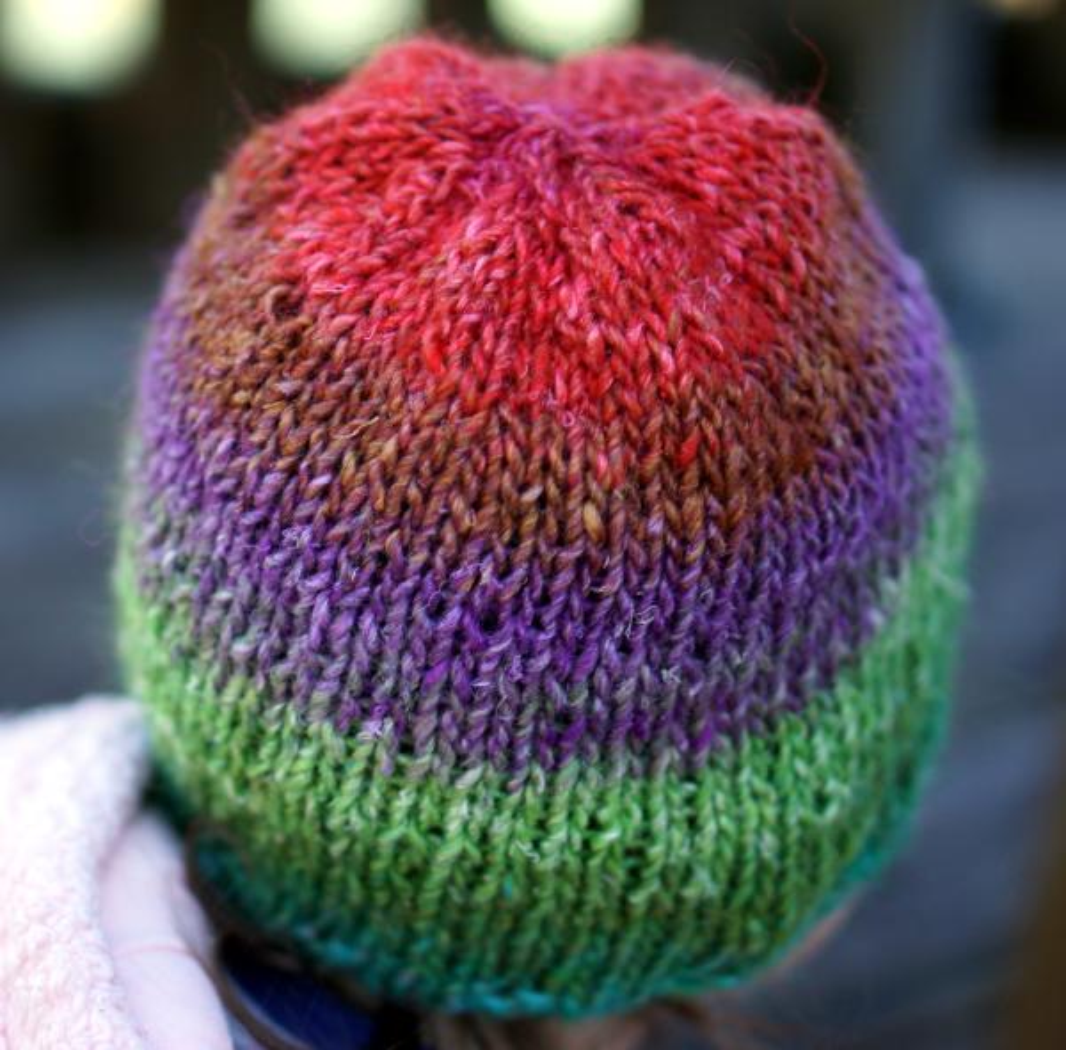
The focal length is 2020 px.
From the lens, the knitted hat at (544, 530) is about 15.3 inches away.
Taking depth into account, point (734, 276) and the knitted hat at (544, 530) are 2.5 inches apart.
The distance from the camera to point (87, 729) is 18.1 inches.
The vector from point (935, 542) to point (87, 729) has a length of 7.7 inches.
